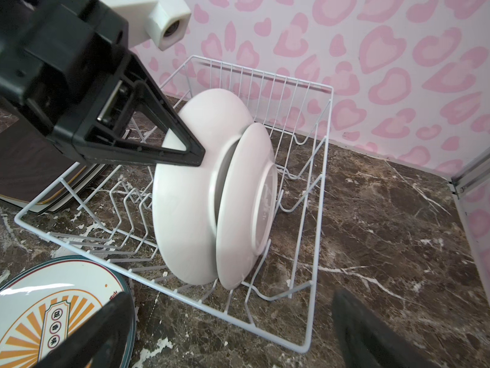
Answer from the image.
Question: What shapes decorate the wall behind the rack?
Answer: Pink hearts

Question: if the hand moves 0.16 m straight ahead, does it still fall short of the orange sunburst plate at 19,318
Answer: No.

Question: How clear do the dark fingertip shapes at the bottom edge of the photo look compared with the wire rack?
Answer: The dark shapes at the bottom are blurry, while the rack looks fairly sharp.

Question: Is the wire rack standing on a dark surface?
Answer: Yes, it is.

